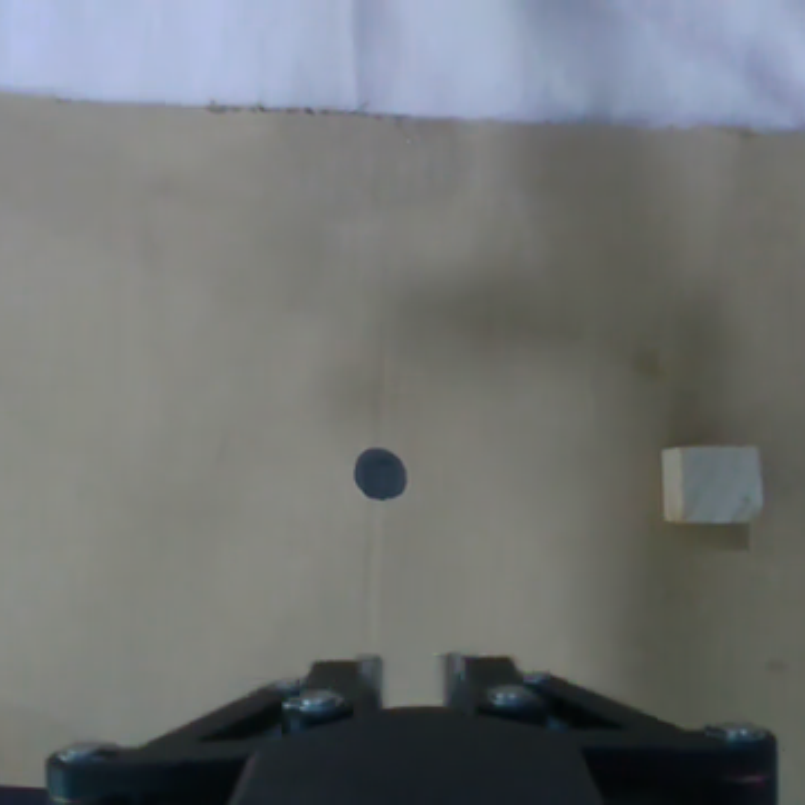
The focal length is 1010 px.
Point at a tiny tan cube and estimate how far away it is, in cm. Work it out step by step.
Location: (709, 484)
Edge pixels: (663, 485), (761, 485)
Size in the image = 761 − 663 = 98 px
True size ≈ 3.8 cm
Depth = focal length × true size / size in the image = 1010 × 3.8 / 98 = 39.2 cm
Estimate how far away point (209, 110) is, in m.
0.44
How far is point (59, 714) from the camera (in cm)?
41.6
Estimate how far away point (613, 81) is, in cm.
44.6
